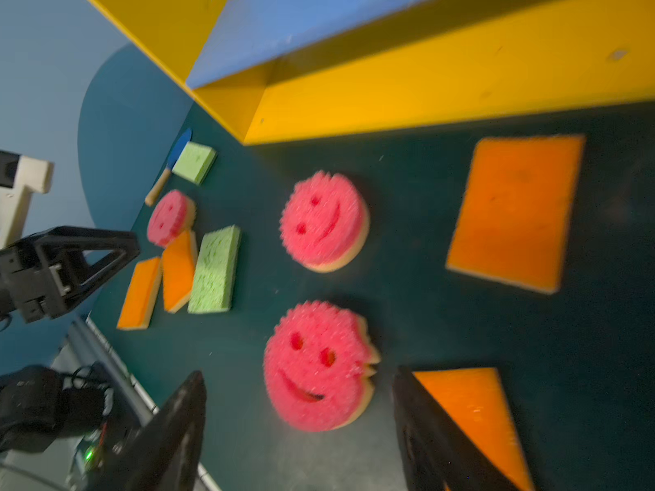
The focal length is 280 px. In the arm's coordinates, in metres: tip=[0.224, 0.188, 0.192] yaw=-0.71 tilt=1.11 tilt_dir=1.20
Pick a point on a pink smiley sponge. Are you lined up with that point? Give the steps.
Pink smiley sponge: at (316, 365)
Going straight down, the gripper lands at: (416, 391)
Offset right in the picture ≈ -0.071 m
Offset up in the picture ≈ 0.020 m
Picture right, in the arm's axes = (cos(yaw), sin(yaw)) = (cos(-0.71), sin(-0.71)) = (0.758, -0.652)
Picture up, in the arm's axes = (-sin(yaw), cos(yaw)) = (0.652, 0.758)
Move = offset right · picture right + offset up · picture up = -0.071 · (0.758, -0.652) + 0.020 · (0.652, 0.758) = (-0.041, 0.061) m
New position = tip + move = (0.224, 0.188) + (-0.041, 0.061) = (0.183, 0.249) m
Distance to move = √((-0.041)² + 0.061²) = 0.073 m
Lined up (within 0.02 m)? 0.073 ≥ 0.02, so no
